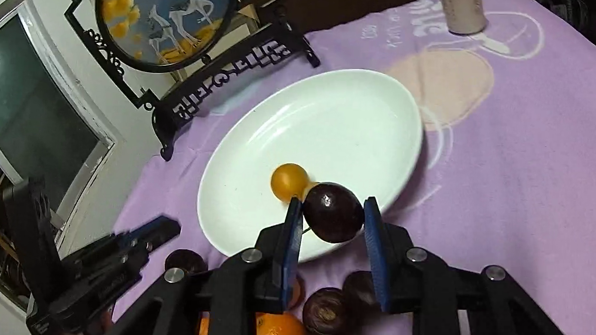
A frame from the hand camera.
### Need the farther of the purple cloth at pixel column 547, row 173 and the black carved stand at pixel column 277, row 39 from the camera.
black carved stand

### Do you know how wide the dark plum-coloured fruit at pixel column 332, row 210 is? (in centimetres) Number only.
3.0

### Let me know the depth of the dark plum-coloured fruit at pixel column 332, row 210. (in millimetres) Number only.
114

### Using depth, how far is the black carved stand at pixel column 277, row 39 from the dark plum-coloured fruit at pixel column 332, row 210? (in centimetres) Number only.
46.2

